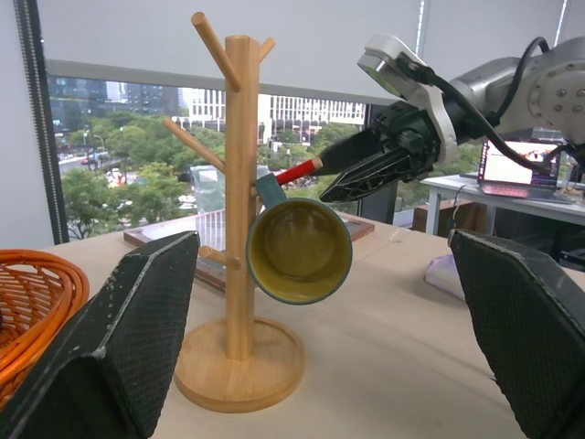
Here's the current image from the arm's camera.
the tall light-wood mug tree at pixel <240, 229> further from lens than the surface at <65, 227>
Answer yes or no. Answer: No.
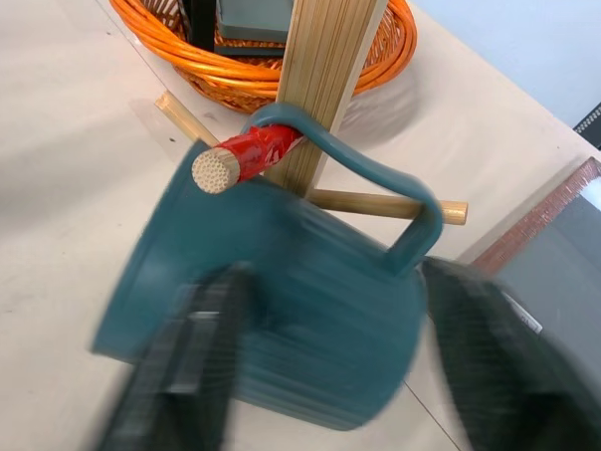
the dark teal-blue ceramic mug at pixel <280, 319> further from lens than the surface at <155, 9>
Answer yes or no. Answer: No.
